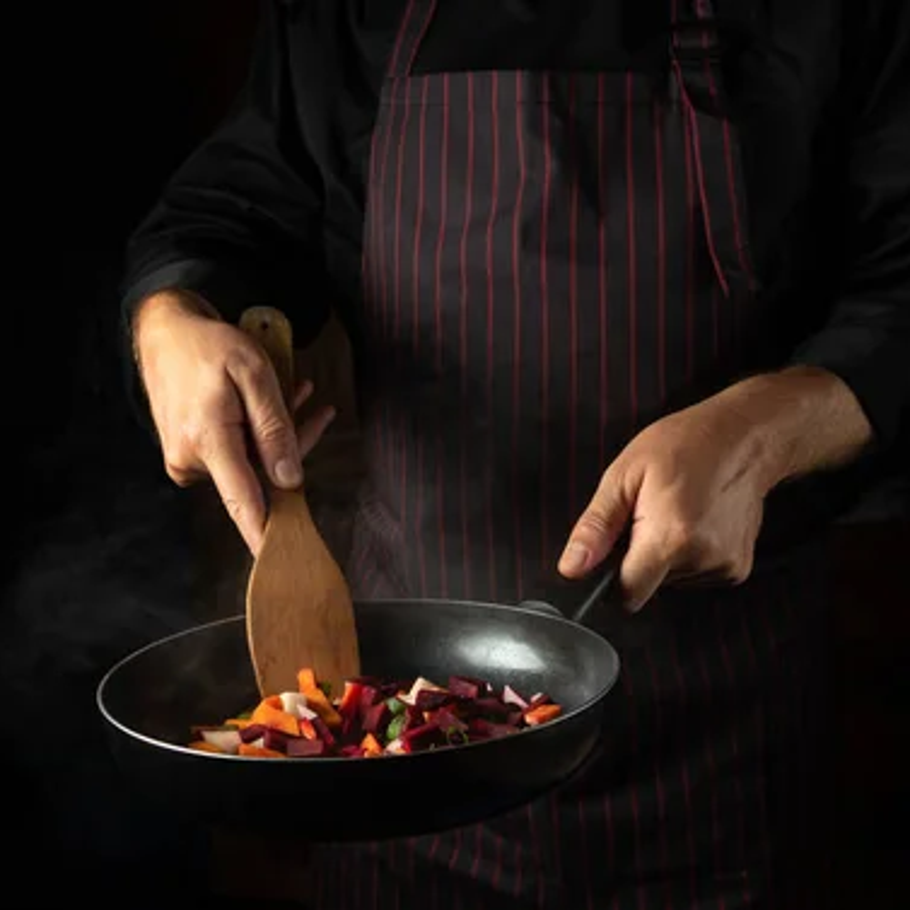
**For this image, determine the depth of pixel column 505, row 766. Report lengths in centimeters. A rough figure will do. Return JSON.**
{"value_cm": 102}

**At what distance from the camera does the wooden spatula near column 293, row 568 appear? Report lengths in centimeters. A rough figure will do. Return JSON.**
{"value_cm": 120}

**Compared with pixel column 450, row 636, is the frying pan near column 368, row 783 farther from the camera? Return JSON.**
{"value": false}

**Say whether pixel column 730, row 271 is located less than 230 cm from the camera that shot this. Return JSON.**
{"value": true}

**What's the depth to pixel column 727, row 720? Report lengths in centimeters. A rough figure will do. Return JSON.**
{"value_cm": 131}

